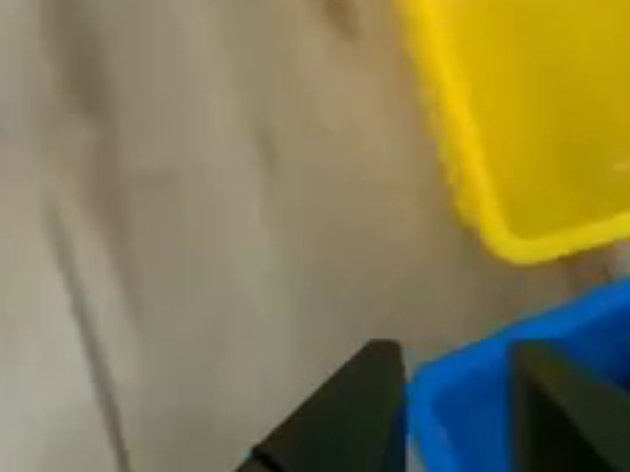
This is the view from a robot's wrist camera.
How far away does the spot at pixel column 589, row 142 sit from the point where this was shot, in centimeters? 23.4
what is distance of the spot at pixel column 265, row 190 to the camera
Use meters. 0.228
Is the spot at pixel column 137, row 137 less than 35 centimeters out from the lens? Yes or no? Yes.
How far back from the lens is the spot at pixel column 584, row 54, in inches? 9.4
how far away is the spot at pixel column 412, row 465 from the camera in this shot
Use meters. 0.219
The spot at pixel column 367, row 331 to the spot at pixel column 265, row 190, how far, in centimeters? 4.4
